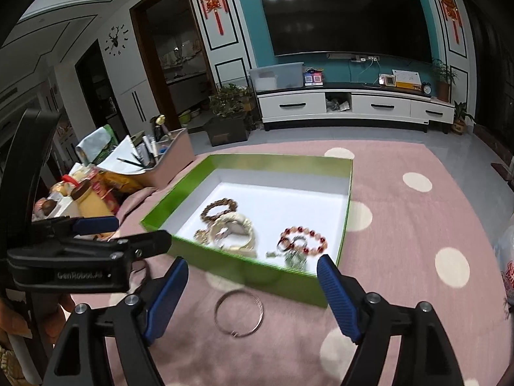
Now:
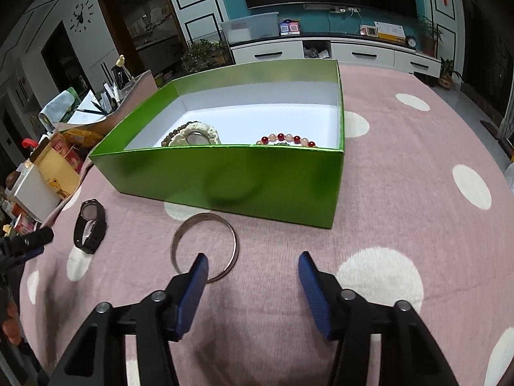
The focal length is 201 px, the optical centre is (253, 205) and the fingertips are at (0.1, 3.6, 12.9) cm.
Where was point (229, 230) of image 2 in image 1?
[257, 303]
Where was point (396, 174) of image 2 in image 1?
[383, 266]
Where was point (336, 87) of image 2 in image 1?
[348, 185]
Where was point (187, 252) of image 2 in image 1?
[225, 315]
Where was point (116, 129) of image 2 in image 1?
[159, 203]
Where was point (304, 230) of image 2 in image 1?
[308, 308]
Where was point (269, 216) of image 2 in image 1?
[286, 295]
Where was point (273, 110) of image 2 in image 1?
[295, 198]
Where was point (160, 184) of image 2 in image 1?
[203, 260]
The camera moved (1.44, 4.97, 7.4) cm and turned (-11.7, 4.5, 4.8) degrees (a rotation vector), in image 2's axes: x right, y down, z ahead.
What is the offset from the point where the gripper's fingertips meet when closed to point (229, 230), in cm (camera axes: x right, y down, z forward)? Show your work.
Same point in image 1: (257, 303)
Lens distortion: too large to triangulate
Estimated depth ≈ 16.6 cm
Right of the camera = (x − centre x) × depth ÷ focal length = (229 − 253) × 16.6 ÷ 201 = -2.0 cm
Down from the camera = (y − centre y) × depth ÷ focal length = (230 − 205) × 16.6 ÷ 201 = 2.1 cm
From the fingertips = (right, down, depth) − fingertips = (-2.0, 2.1, 16.6) − (0.1, 3.6, 12.9) = (-2.1, -1.5, 3.7) cm
Would closing now pinch that exact spot? no
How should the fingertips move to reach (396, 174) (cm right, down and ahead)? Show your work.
Same point in image 1: (383, 266)
Lens distortion: too large to triangulate
Estimated depth ≈ 16.0 cm
Right of the camera ≈ 14.0 cm
Down from the camera ≈ -3.0 cm
From the fingertips = (right, down, depth) − fingertips = (14.0, -3.0, 16.0) − (0.1, 3.6, 12.9) = (13.9, -6.6, 3.1) cm
Would closing now pinch that exact spot? no
